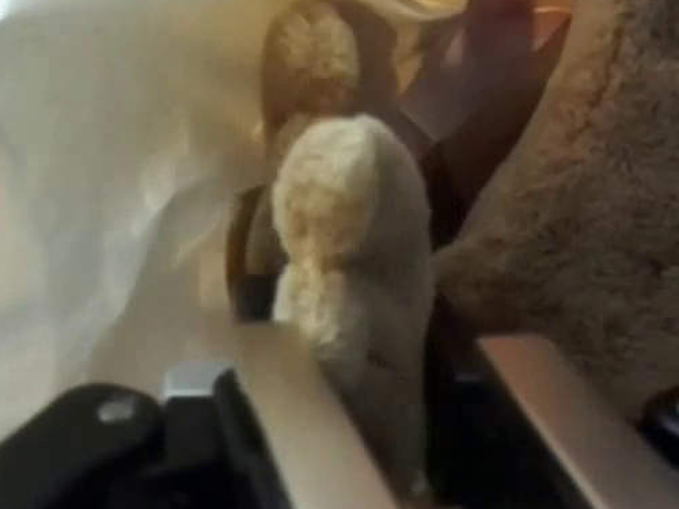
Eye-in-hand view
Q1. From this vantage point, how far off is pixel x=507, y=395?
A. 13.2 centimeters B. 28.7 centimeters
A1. A. 13.2 centimeters

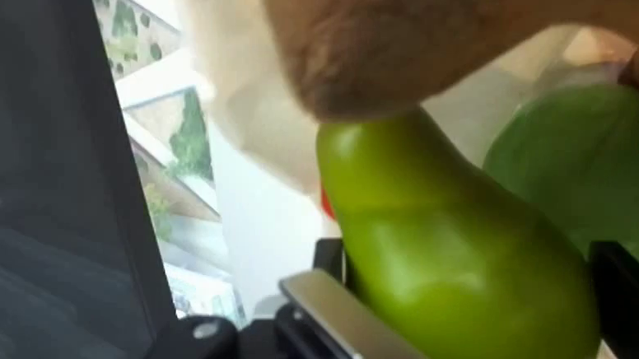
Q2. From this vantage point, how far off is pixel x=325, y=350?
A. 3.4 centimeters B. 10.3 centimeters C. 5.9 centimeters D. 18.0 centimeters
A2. B. 10.3 centimeters

